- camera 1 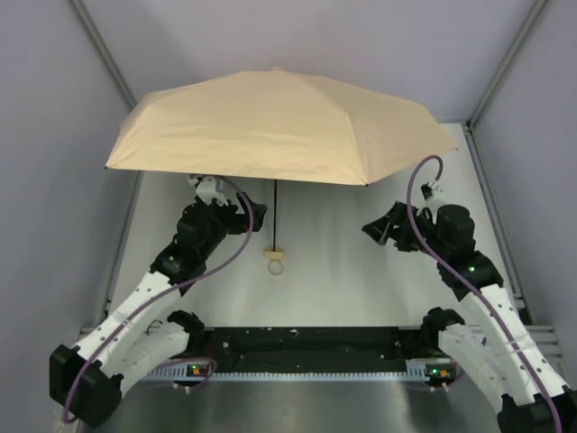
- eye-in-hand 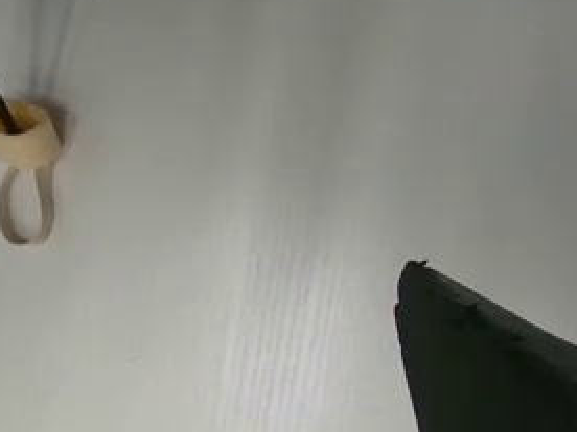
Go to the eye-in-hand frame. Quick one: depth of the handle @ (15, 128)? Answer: 42.3 centimeters
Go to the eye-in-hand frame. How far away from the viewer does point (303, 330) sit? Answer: 34.5 centimeters
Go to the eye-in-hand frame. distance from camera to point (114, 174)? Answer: 40.5 centimeters
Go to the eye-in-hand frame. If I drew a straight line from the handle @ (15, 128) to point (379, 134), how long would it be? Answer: 20.3 centimeters
